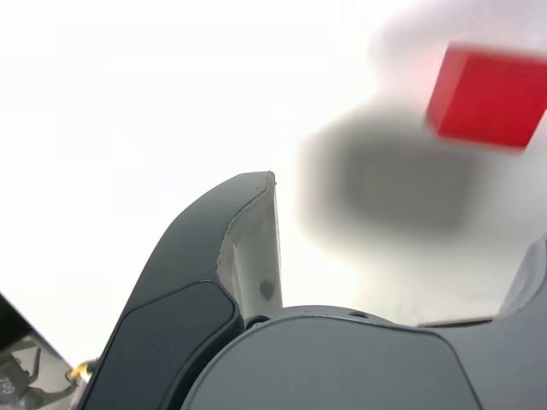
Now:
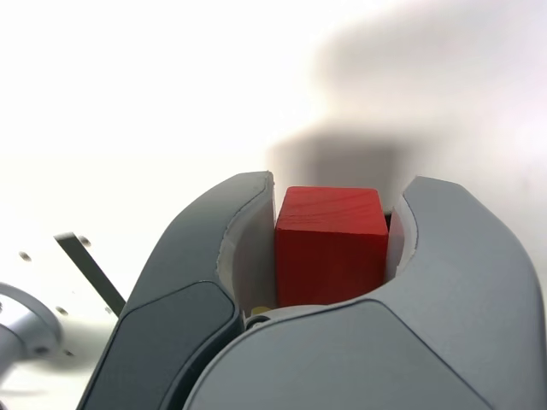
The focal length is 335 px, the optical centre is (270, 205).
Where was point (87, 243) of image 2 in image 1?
hidden
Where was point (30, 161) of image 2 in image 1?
hidden
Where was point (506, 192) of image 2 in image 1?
out of view
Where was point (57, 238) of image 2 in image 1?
hidden
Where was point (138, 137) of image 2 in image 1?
[285, 253]
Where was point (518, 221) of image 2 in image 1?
out of view
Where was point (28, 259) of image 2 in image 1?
hidden
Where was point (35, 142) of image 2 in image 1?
hidden
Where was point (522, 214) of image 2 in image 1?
out of view
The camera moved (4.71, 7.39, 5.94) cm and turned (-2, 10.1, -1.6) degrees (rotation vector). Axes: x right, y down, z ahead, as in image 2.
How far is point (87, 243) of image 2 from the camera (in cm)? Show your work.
In image 1: hidden, so can't triangulate
Depth by eye ≈ 26.7 cm
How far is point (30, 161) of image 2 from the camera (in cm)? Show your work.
In image 1: hidden, so can't triangulate
Depth by eye ≈ 23.3 cm
